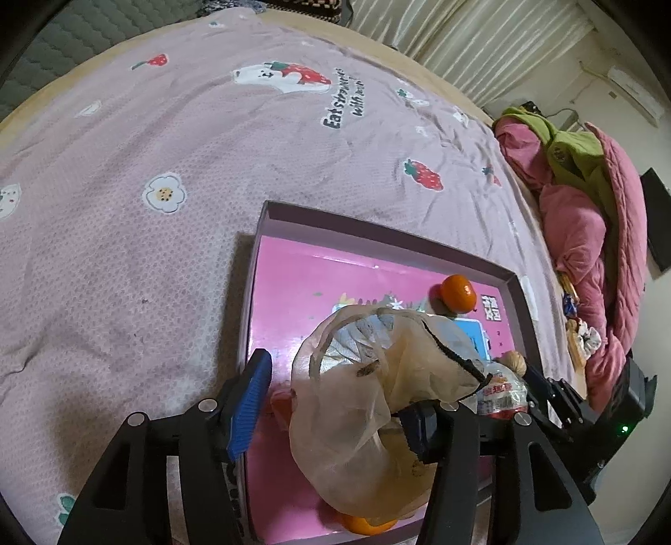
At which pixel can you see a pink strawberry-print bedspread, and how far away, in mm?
(168, 188), 155 millimetres
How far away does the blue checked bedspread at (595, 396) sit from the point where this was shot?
blue checked bedspread not found
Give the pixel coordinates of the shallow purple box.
(377, 242)
